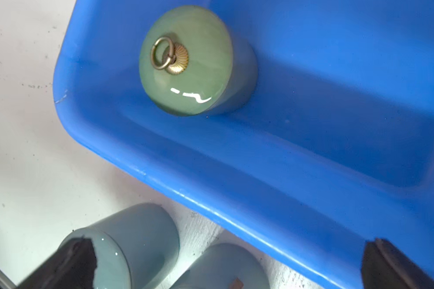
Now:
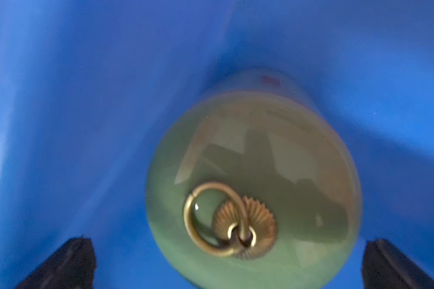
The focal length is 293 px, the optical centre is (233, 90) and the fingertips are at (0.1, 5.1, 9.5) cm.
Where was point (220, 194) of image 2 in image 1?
[166, 42]
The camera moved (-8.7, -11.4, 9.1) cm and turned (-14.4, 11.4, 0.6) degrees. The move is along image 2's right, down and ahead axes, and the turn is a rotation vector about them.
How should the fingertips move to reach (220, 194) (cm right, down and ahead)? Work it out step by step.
Same point in image 1: (166, 42)
Lens distortion: small
Corrected for the turn = (166, 42) rotated by (14.4, -11.4, -0.6) degrees = (91, -45)
Disparity in y = -45 − 194 = -239 px
Pixels from centre = -45 − 90 = -135 px
Depth = (focal length × move down − pixels from centre × move ahead) / disparity = (293 × (-11.4) − (-135) × 9.1) / (-239) = (-3340.2 − (-1228.5)) / (-239) = -2111.7 / (-239) = 8.8 cm
Right of the camera ≈ -0.4 cm
Down from the camera ≈ 2.9 cm
From the fingertips = (right, down, depth) − fingertips = (-0.4, 2.9, 8.8) − (0.1, 5.1, 9.5) = (-0.5, -2.2, -0.7) cm
If I closed now, would that point be between the fingertips? no
